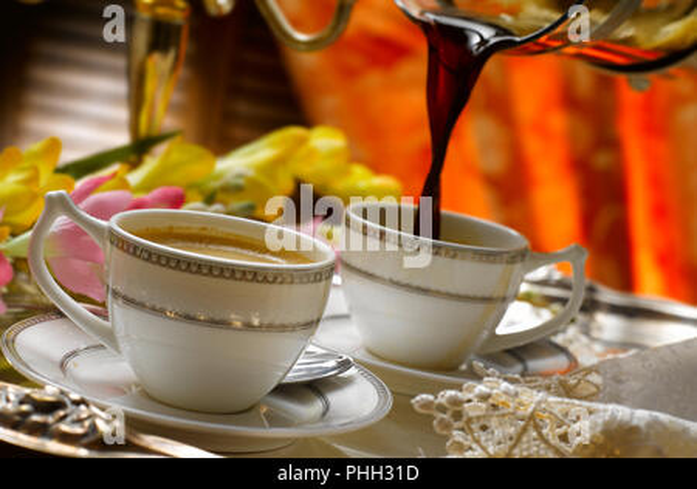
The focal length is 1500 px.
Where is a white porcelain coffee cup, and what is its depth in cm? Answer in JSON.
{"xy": [194, 307], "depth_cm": 51.6}
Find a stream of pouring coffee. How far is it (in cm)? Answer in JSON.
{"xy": [453, 88], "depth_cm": 64.1}
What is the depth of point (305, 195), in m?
0.849
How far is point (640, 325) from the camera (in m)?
0.843
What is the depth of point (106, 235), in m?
0.544
